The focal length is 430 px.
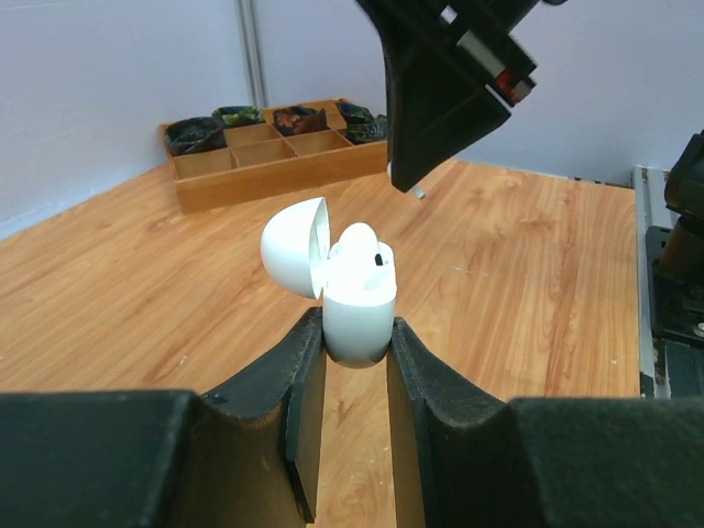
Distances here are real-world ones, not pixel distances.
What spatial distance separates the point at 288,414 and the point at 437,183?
0.605 metres

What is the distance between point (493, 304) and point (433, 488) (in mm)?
380

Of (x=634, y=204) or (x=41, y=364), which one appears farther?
(x=634, y=204)

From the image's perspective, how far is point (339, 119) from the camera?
2.367 feet

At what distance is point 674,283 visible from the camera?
0.425 meters

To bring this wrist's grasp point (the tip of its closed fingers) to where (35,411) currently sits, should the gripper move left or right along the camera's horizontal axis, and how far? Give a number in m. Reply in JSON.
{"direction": "left", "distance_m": 0.025}

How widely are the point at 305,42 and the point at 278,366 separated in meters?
0.858

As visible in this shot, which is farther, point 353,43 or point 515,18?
point 353,43

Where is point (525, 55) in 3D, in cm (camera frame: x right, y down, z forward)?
(7.7, -9.9, 19.8)

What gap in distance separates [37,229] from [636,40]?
85.3 centimetres

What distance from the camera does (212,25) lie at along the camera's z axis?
77.6 cm

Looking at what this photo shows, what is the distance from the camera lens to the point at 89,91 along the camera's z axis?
2.003 ft

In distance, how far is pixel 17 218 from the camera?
1.858 ft

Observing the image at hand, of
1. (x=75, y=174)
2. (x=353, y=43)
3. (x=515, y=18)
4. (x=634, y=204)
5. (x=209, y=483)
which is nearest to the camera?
(x=209, y=483)

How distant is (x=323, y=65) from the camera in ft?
2.716

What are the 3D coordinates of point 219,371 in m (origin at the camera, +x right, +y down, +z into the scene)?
(-0.117, 0.087, 0.360)

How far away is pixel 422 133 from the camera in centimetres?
23.8

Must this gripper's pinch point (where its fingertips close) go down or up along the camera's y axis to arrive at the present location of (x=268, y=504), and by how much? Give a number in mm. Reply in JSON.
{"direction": "down", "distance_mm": 18}

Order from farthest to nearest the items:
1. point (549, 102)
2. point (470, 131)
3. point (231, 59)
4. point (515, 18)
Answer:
point (231, 59) > point (549, 102) > point (470, 131) > point (515, 18)

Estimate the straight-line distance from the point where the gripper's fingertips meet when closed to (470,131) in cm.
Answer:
14.3

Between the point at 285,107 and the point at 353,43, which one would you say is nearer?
the point at 285,107

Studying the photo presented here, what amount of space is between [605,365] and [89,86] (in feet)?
2.392

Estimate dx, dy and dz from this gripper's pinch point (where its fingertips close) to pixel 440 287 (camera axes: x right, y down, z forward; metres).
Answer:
(0.085, 0.002, 0.293)

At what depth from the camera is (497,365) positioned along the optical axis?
359 millimetres

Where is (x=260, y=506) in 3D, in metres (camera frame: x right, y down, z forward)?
(-0.014, 0.035, 0.062)

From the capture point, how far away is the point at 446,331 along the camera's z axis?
1.285ft

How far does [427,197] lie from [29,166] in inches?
21.21
